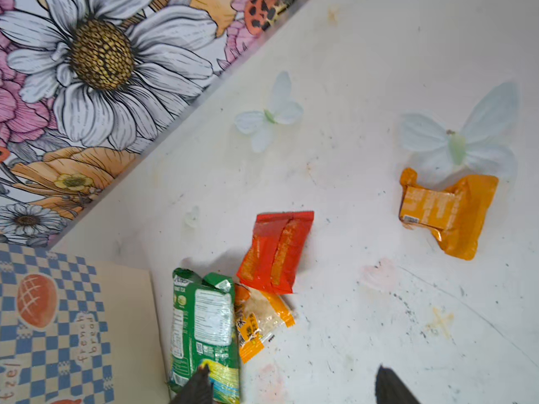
- measured fingertip distance to the yellow mango packet at pixel x=450, y=212: 22.0 cm
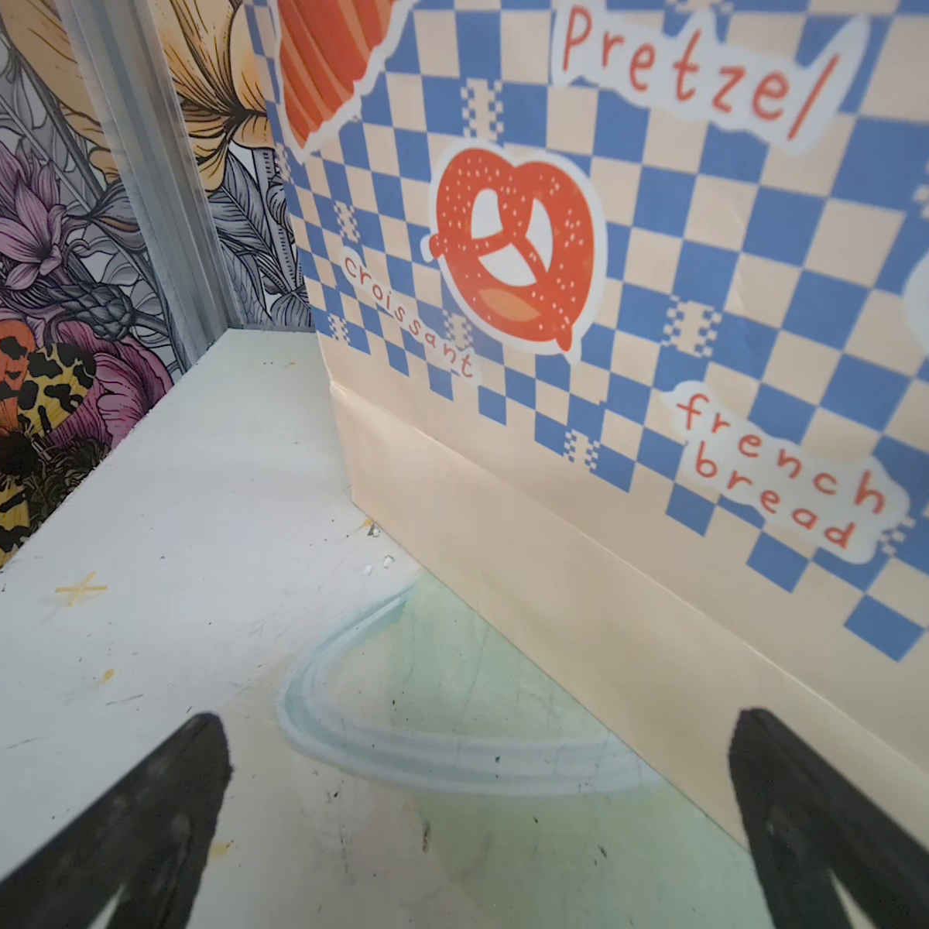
- measured fingertip distance to the bag at pixel x=777, y=295: 9.7 cm
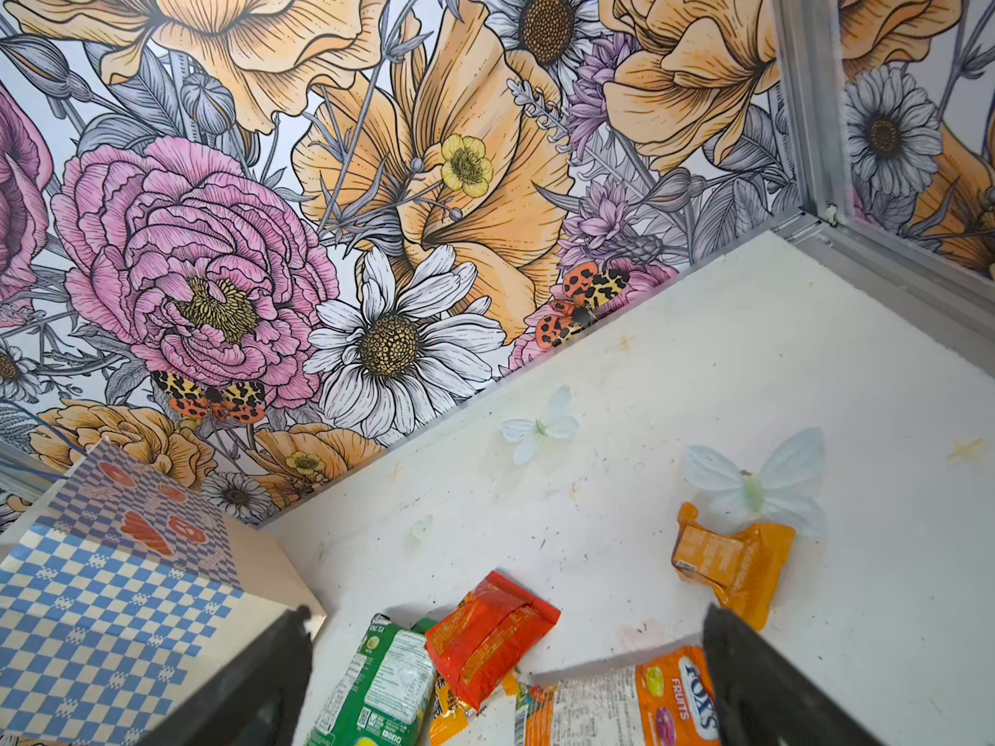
- measured fingertip distance to the orange-white pack at pixel x=635, y=705: 22.6 cm
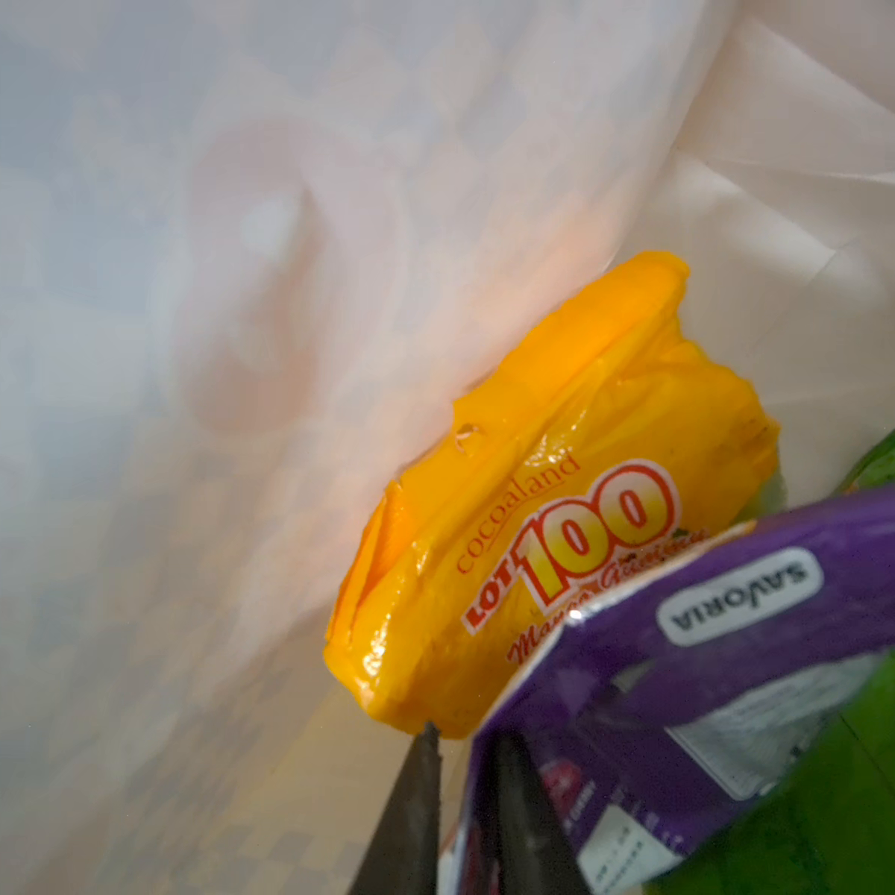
- measured fingertip distance to the purple packet at pixel x=660, y=775: 3.7 cm
